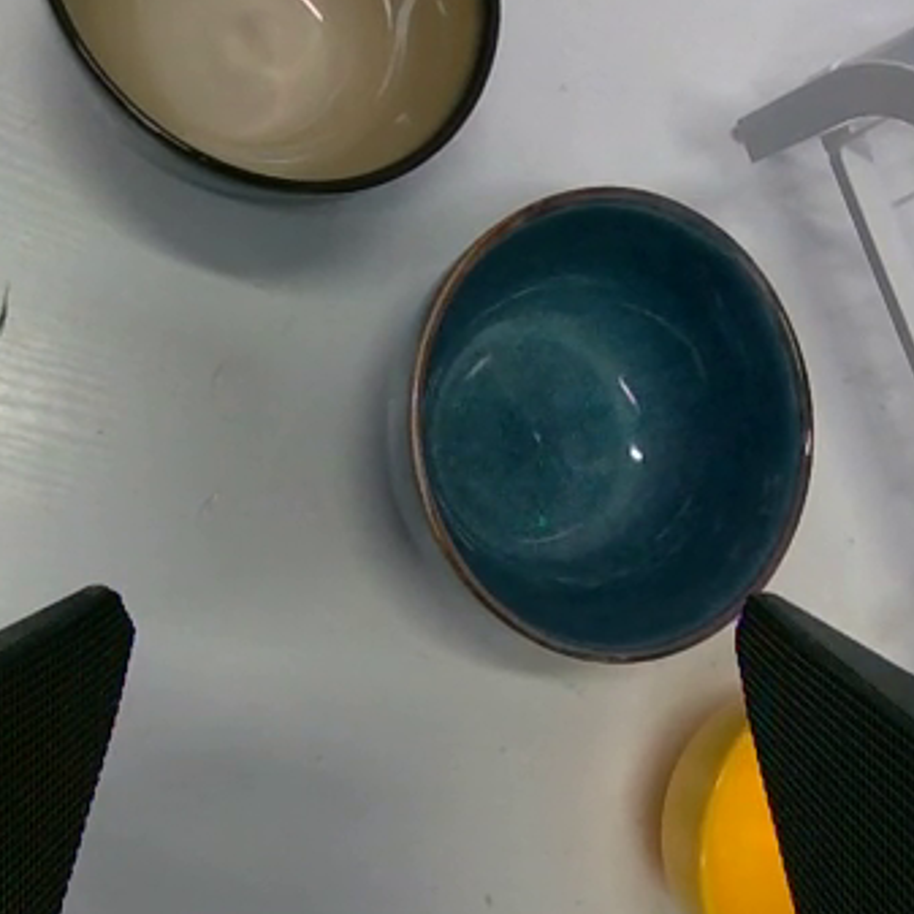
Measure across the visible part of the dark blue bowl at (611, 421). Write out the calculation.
True size ≈ 13.9 cm
Edges: (610, 188), (610, 663)
Size in the image = 663 - 188 = 475 px
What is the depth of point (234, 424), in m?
0.328
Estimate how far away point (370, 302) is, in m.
0.349
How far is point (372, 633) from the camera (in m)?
0.345
